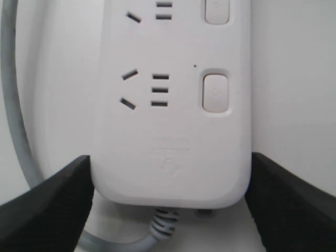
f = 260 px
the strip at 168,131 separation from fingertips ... 26 millimetres.
